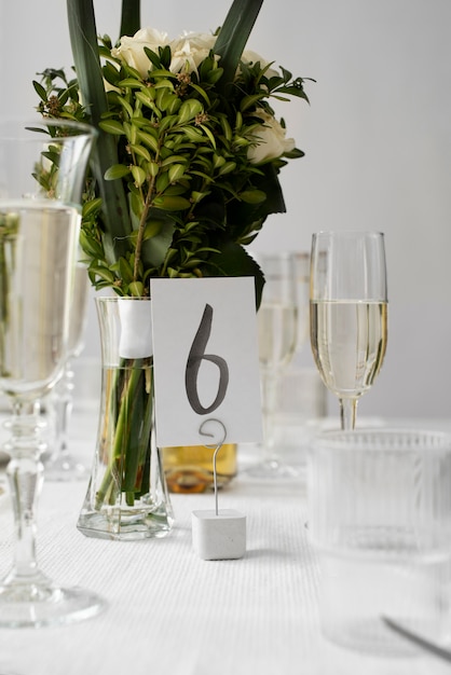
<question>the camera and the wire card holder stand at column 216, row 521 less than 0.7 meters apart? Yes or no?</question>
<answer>No.</answer>
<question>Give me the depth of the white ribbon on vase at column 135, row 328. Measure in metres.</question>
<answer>That's 1.19 meters.</answer>
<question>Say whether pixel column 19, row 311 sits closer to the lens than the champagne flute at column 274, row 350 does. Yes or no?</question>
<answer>Yes.</answer>
